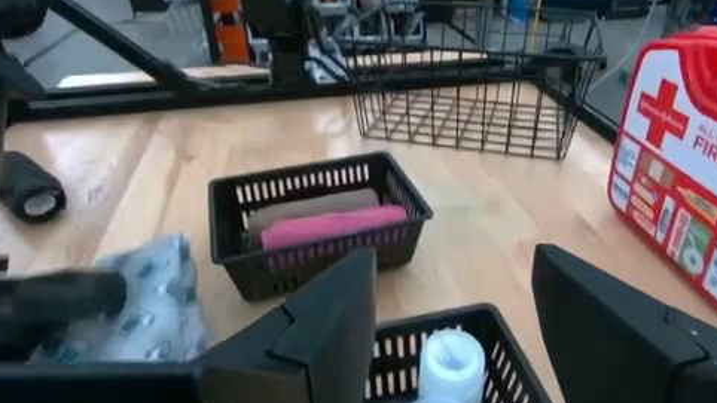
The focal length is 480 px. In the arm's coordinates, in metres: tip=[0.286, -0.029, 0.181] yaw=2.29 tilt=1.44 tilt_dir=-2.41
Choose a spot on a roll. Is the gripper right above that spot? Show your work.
Roll: at (452, 351)
Going straight down, the gripper lands: below the picture
Error right in the picture ≈ 0.007 m
Error up in the picture ≈ 0.083 m
Picture right, in the arm's axes = (cos(yaw), sin(yaw)) = (cos(2.29), sin(2.29)) = (-0.659, 0.752)
Picture up, in the arm's axes = (-sin(yaw), cos(yaw)) = (-0.752, -0.659)
Move = error right · picture right + error up · picture up = 0.007 · (-0.659, 0.752) + 0.083 · (-0.752, -0.659) = (-0.067, -0.049) m
Goal = tip + move = (0.286, -0.029) + (-0.067, -0.049) = (0.219, -0.078) m
Length of the move = √((-0.067)² + (-0.049)²) = 0.083 m
Lined up (within 0.02 m)? 0.083 ≥ 0.02, so no
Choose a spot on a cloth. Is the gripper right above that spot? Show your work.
Cloth: at (301, 231)
Going straight down, the gripper lands: below the picture
Error right in the picture ≈ -0.094 m
Error up in the picture ≈ 0.206 m
Picture right, in the arm's axes = (cos(yaw), sin(yaw)) = (cos(2.29), sin(2.29)) = (-0.659, 0.752)
Picture up, in the arm's axes = (-sin(yaw), cos(yaw)) = (-0.752, -0.659)
Move = error right · picture right + error up · picture up = -0.094 · (-0.659, 0.752) + 0.206 · (-0.752, -0.659) = (-0.093, -0.206) m
Goal = tip + move = (0.286, -0.029) + (-0.093, -0.206) = (0.193, -0.235) m
Length of the move = √((-0.093)² + (-0.206)²) = 0.226 m
Lined up (within 0.02 m)? 0.226 ≥ 0.02, so no
